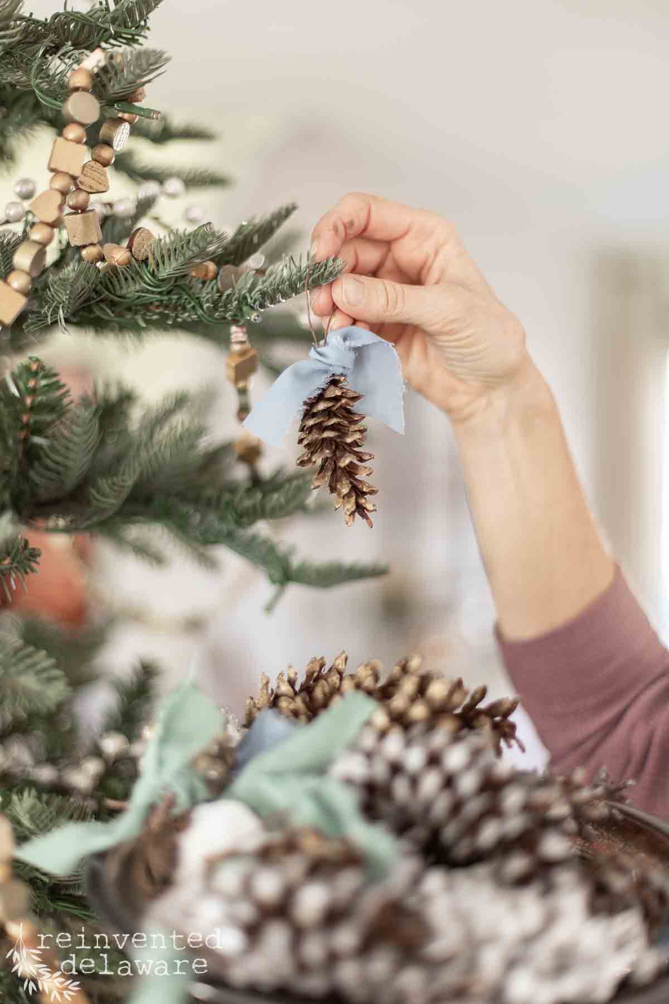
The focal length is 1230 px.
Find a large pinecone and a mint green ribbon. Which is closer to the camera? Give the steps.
Large pinecone: pixel (392, 698), depth ≈ 62.1 cm
Mint green ribbon: pixel (150, 785), depth ≈ 55.2 cm
Depths: 55.2 < 62.1
Closer: mint green ribbon
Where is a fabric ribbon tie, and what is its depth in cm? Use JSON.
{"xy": [331, 361], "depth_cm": 76.2}
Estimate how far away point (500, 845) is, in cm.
53.8
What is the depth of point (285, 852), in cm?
49.6
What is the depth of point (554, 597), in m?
1.046
